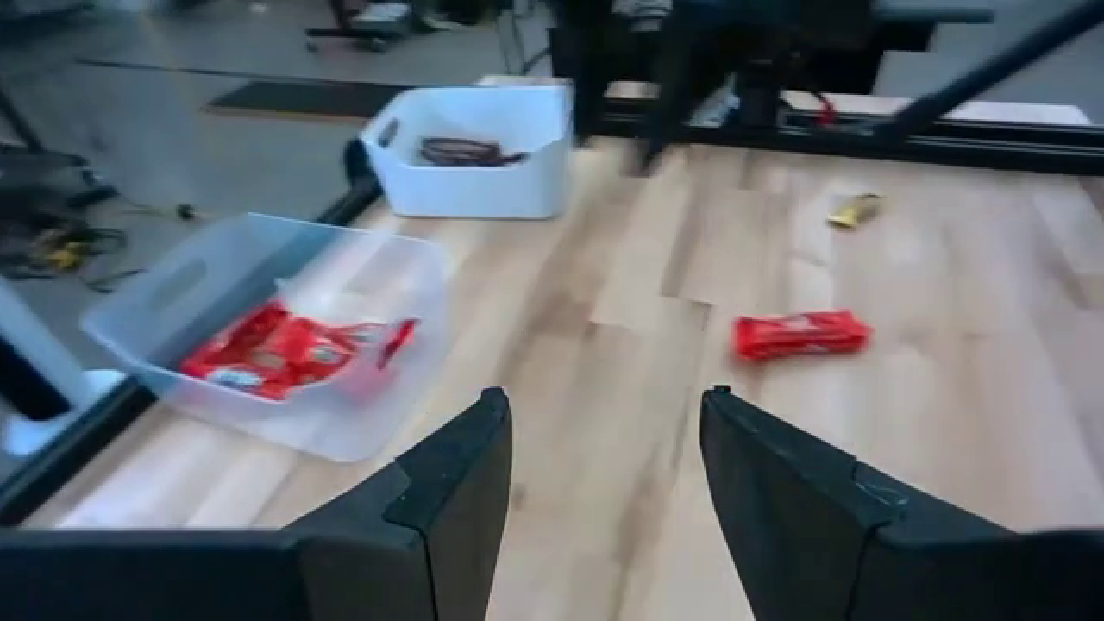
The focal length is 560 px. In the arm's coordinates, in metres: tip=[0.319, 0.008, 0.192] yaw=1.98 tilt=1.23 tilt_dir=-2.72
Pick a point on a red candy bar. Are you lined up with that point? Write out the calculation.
Red candy bar: at (811, 333)
Where the gripper would land if it went straight down: below the picture
Error right in the picture ≈ 0.158 m
Error up in the picture ≈ 0.218 m
Picture right, in the arm's axes = (cos(yaw), sin(yaw)) = (cos(1.98), sin(1.98)) = (-0.398, 0.917)
Picture up, in the arm's axes = (-sin(yaw), cos(yaw)) = (-0.917, -0.398)
Move = error right × picture right + error up × picture up = 0.158 × (-0.398, 0.917) + 0.218 × (-0.917, -0.398) = (-0.263, 0.058) m
Goal = tip + move = (0.319, 0.008) + (-0.263, 0.058) = (0.056, 0.066) m
Distance to move = √((-0.263)² + 0.058²) = 0.269 m
Lined up (within 0.02 m)? 0.269 ≥ 0.02, so no
